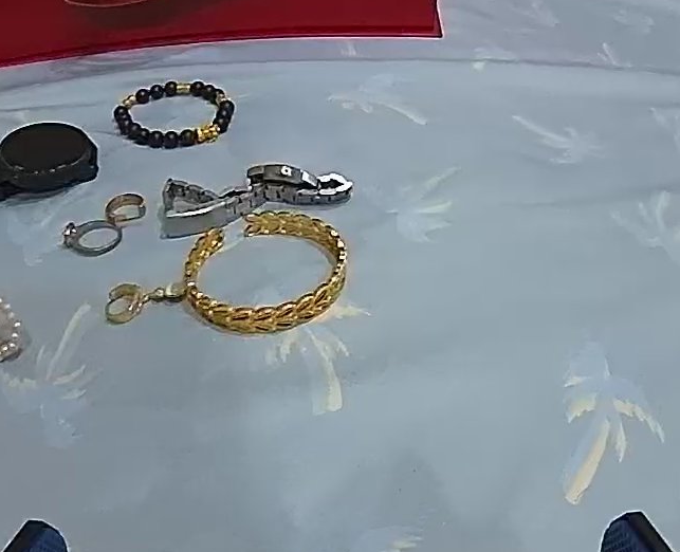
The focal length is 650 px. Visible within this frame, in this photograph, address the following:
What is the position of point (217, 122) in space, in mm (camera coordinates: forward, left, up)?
(312, 60, 76)

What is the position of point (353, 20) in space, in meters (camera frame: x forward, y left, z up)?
(0.392, -0.009, 0.161)

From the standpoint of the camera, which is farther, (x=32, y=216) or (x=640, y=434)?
(x=32, y=216)

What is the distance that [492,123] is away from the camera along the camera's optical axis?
1.045ft

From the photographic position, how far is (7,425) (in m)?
0.190

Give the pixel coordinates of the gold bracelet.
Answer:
(267, 275)

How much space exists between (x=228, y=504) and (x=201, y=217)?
122 millimetres

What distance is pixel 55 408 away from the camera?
0.640 feet

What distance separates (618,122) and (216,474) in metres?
0.273

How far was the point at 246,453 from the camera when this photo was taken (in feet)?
0.602

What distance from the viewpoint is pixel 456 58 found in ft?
1.203

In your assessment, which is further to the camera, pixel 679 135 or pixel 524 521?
pixel 679 135

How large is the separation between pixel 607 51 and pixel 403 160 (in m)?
0.206

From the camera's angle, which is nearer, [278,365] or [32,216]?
[278,365]

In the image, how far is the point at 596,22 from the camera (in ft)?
1.419

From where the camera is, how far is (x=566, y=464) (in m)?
0.178

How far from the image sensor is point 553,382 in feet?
0.659

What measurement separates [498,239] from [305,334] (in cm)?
8.8
